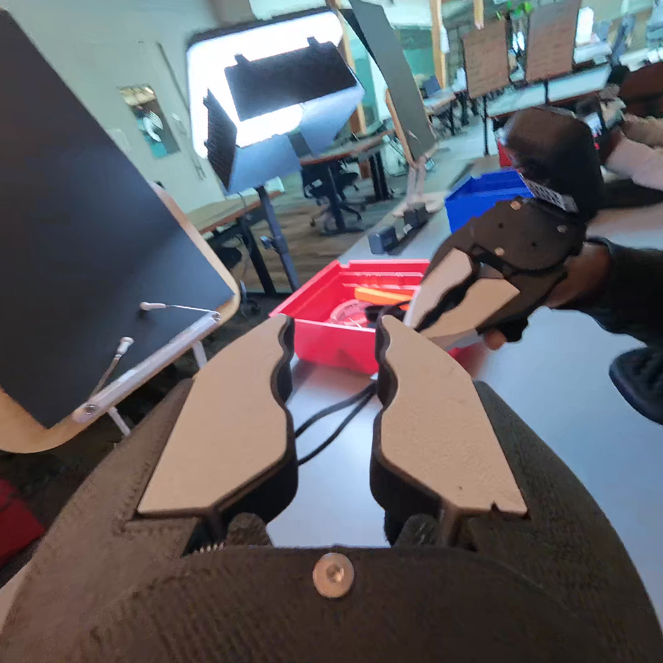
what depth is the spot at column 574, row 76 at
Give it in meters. 2.586
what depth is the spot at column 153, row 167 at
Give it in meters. 4.656
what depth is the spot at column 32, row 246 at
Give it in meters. 0.396
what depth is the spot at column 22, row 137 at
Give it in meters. 0.418
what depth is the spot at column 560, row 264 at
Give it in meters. 0.239
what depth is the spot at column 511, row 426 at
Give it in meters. 0.079
